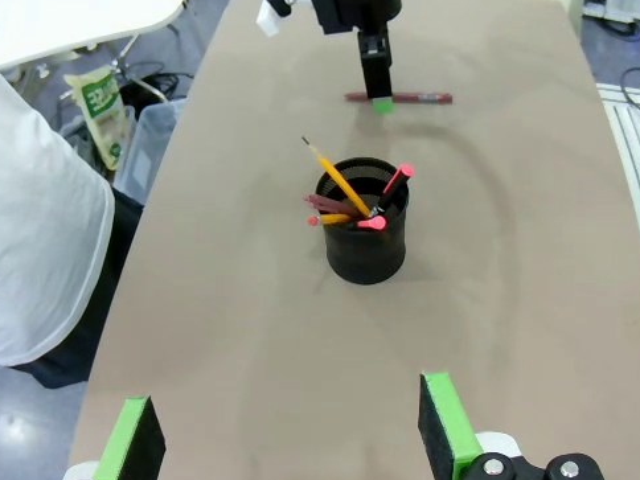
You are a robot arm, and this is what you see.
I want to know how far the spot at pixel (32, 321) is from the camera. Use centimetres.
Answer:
Approximately 55.9 cm
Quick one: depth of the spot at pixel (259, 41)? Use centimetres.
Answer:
Approximately 72.2 cm
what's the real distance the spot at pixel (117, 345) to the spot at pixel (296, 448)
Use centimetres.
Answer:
Approximately 22.7 cm
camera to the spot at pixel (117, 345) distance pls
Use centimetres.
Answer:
Approximately 48.0 cm
